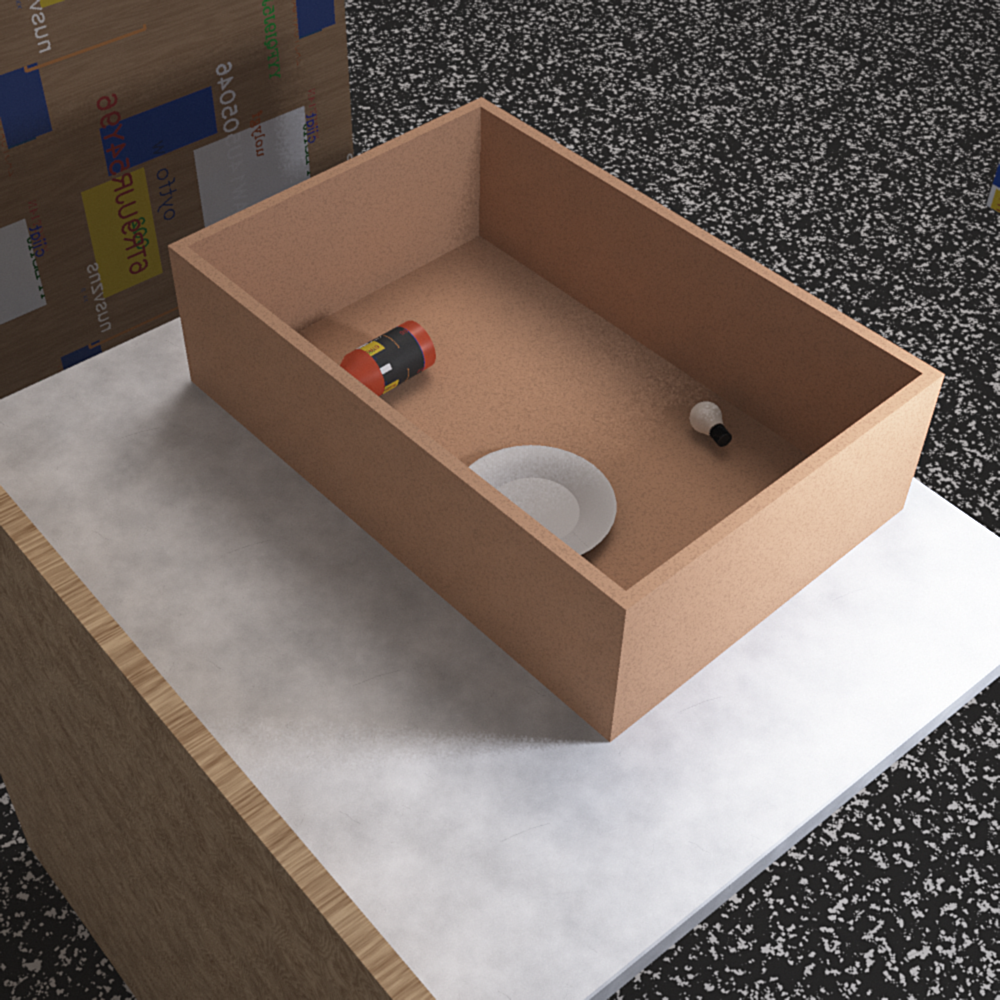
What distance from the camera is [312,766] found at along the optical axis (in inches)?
48.03

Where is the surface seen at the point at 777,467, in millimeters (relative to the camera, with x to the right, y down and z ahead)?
(270, -32, 1466)

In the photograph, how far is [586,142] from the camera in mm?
3184

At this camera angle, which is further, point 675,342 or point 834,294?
point 834,294

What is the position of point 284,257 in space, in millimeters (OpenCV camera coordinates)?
(-217, -245, 1519)

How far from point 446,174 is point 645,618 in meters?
0.67

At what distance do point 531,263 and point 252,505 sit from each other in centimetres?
45.3

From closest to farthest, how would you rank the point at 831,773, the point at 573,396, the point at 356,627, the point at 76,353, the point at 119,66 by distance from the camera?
the point at 831,773
the point at 356,627
the point at 573,396
the point at 119,66
the point at 76,353

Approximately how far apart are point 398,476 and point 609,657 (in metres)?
0.26

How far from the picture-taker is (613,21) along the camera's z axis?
139.55 inches

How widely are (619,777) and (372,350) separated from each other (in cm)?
51.6

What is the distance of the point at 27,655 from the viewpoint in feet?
4.35

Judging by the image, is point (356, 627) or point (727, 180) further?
point (727, 180)

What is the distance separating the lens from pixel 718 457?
4.836 ft

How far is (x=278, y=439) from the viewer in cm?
144.8

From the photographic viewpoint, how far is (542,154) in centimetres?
156.1

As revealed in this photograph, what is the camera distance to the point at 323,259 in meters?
1.56
